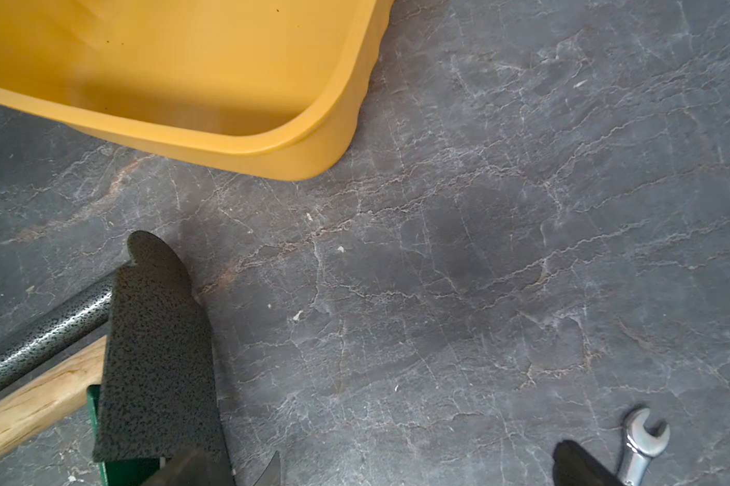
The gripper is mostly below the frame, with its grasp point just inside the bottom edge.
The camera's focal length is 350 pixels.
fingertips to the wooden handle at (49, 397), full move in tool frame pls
Left 18.8 cm, then down 5.7 cm, then forward 8.5 cm.
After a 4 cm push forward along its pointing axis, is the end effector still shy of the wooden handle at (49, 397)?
Yep.
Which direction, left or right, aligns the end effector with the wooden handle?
Left.
